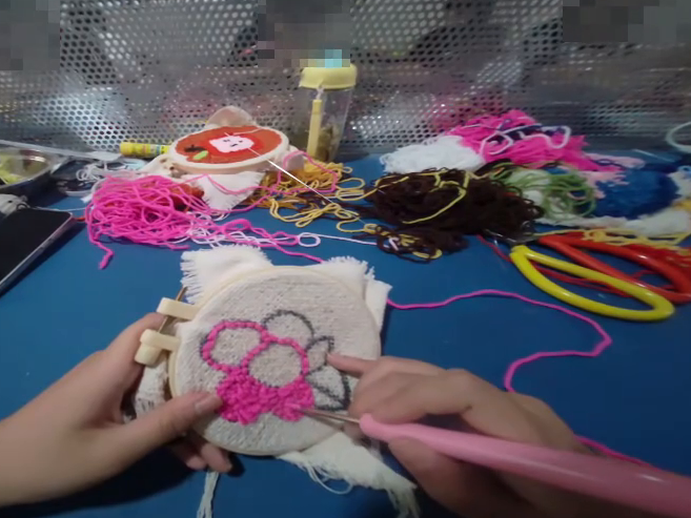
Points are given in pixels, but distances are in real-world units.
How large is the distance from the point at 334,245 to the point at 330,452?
227 mm

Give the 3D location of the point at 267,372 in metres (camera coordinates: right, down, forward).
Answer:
(-0.039, 0.077, 0.174)

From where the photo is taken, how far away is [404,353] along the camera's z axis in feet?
0.86

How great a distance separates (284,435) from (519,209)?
13.18 inches

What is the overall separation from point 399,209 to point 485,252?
0.311 feet

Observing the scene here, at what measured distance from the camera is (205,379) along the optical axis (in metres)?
0.15

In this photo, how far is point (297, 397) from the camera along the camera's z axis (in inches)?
7.22

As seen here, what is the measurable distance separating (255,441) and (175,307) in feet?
0.32

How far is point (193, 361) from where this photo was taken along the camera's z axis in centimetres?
14.7

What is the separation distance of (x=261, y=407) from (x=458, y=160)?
0.46 meters

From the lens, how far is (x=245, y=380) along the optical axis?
16.4 centimetres

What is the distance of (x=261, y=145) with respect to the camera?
415 mm

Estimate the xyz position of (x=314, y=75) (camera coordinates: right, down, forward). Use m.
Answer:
(-0.036, -0.289, 0.408)

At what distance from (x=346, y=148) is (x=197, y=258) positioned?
45.1 centimetres

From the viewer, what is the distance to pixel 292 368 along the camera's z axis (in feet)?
0.60

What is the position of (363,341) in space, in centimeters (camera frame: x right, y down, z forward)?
(0.8, 6.3, 21.4)

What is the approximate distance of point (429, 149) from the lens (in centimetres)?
52.9

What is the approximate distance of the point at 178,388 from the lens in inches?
5.62
